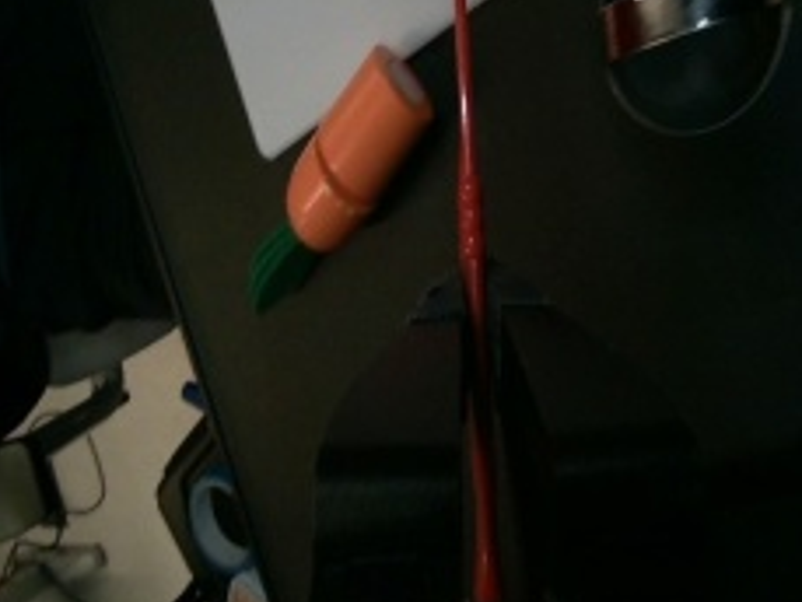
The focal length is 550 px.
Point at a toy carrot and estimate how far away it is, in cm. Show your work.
Pixel: (355, 155)
Edges: (298, 163), (371, 212)
Apparent size = √((371 − 298)² + (212 − 163)²) = 88 px
Actual size ≈ 3.7 cm
Distance from the camera = focal length × actual size ÷ apparent size = 550 × 3.7 ÷ 88 = 23.1 cm
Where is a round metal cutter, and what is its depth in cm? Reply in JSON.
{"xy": [698, 12], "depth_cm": 13.4}
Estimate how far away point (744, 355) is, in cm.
20.3
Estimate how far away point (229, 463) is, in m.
0.34
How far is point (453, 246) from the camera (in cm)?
24.9
